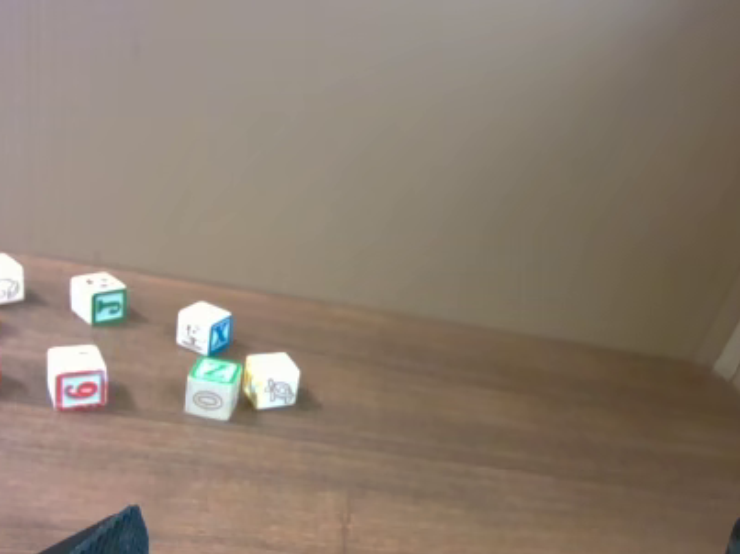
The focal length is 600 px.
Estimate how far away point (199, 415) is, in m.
0.408
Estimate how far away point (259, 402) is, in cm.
43.1
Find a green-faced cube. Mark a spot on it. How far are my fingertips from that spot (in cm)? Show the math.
Where the fingertips would meet: at (435, 546), depth ≈ 9.5 cm
Green-faced cube: at (98, 290), depth ≈ 47.3 cm
Forward = object depth − fingertip depth = 47.3 − 9.5 = 37.8 cm
Right of the fingertips ≈ -27.0 cm
Down from the fingertips ≈ -6.5 cm
Total distance = √(forward² + right² + down²) = √(37.8² + (-27.0)² + (-6.5)²) = 46.9 cm
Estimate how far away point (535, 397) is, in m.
0.557
